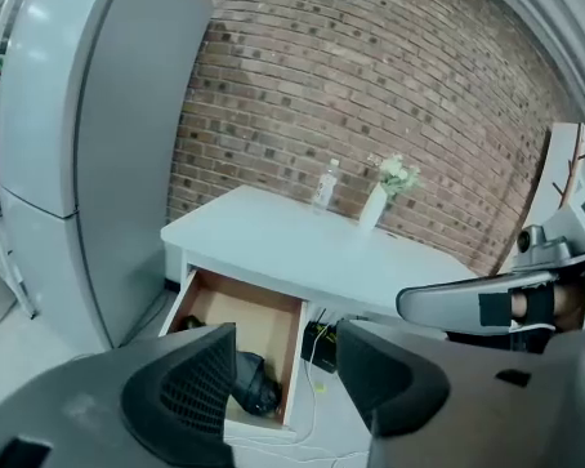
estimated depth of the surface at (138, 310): 74.2 centimeters.
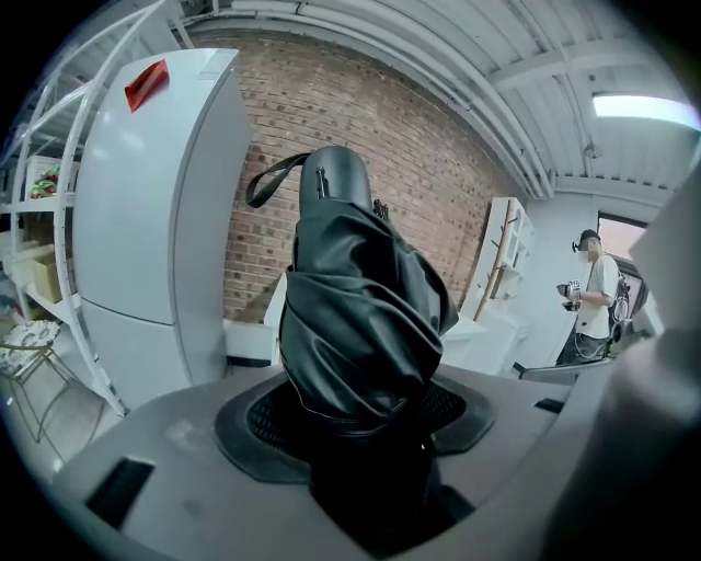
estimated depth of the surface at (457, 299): 162.5 centimeters.
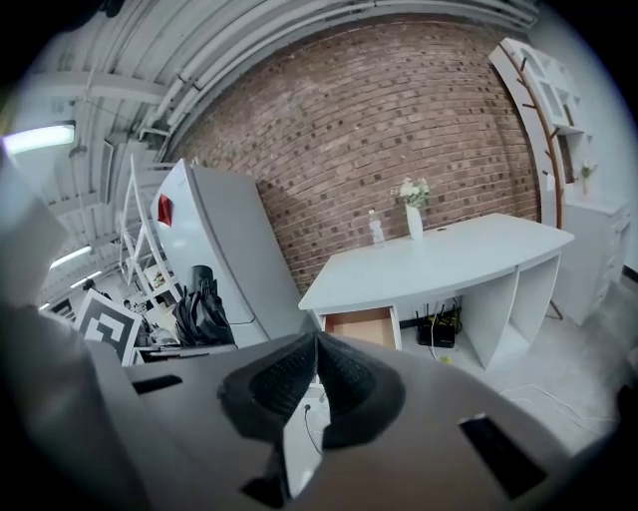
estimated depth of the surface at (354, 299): 47.4 centimeters.
